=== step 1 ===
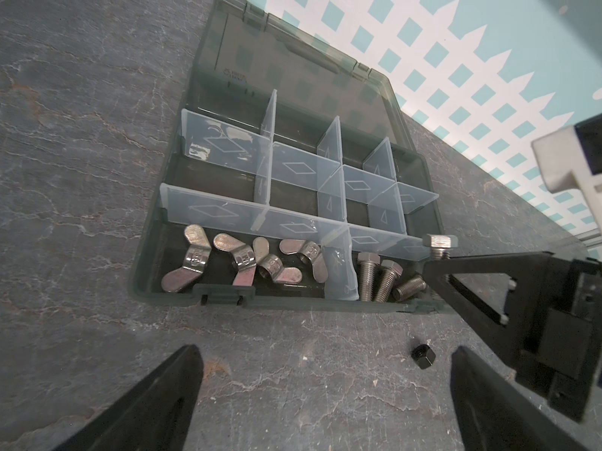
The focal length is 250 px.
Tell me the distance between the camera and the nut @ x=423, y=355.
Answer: approximately 0.254 metres
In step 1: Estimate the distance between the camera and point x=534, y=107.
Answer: approximately 0.429 metres
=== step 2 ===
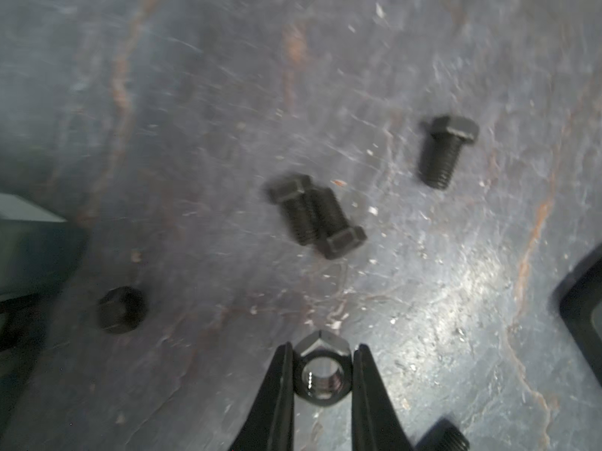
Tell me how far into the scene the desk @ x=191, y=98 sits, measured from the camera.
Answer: approximately 0.160 metres
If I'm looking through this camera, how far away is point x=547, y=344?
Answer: approximately 0.127 metres
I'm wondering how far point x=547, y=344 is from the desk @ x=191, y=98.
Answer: approximately 0.244 metres
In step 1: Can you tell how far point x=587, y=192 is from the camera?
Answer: approximately 0.123 metres
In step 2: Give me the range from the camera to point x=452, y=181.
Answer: approximately 0.136 metres
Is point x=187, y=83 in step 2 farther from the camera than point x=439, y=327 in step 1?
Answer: no
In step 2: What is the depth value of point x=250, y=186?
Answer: approximately 0.153 metres
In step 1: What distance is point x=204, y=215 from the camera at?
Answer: approximately 0.208 metres
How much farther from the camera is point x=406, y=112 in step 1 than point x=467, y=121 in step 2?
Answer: 0.386 metres
